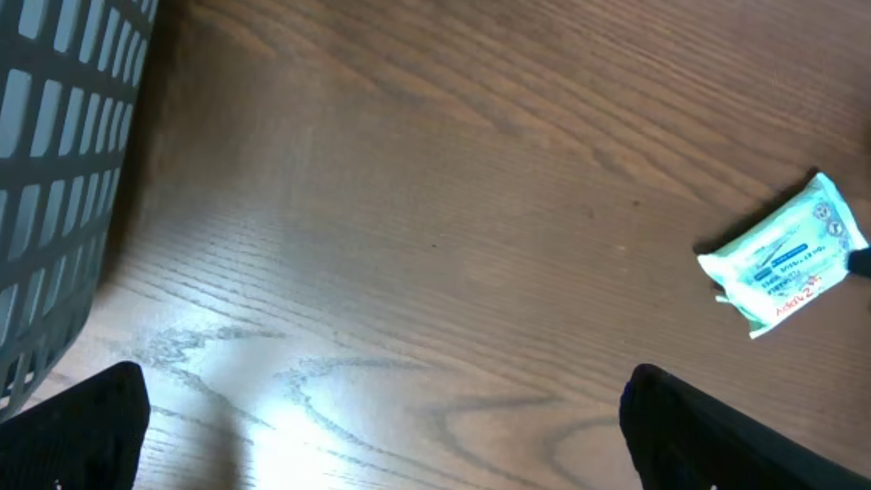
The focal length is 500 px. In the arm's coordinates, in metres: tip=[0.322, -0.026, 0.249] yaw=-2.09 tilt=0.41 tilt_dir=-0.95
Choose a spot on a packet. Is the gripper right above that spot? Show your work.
Packet: pixel (780, 265)
Where the gripper would land: (313, 231)
Offset right in the image ≈ 0.369 m
Offset up in the image ≈ -0.031 m
Image right, in the arm's axes = (cos(yaw), sin(yaw)) = (cos(-2.09), sin(-2.09)) = (-0.496, -0.868)
Image up, in the arm's axes = (-sin(yaw), cos(yaw)) = (0.868, -0.496)
Move = offset right × image right + offset up × image up = 0.369 × (-0.496, -0.868) + (-0.031) × (0.868, -0.496) = (-0.210, -0.305) m
Target = tip + move = (0.322, -0.026) + (-0.210, -0.305) = (0.112, -0.331) m
Distance to move = √((-0.210)² + (-0.305)²) = 0.370 m
Lined up (within 0.02 m)? 0.370 ≥ 0.02, so no
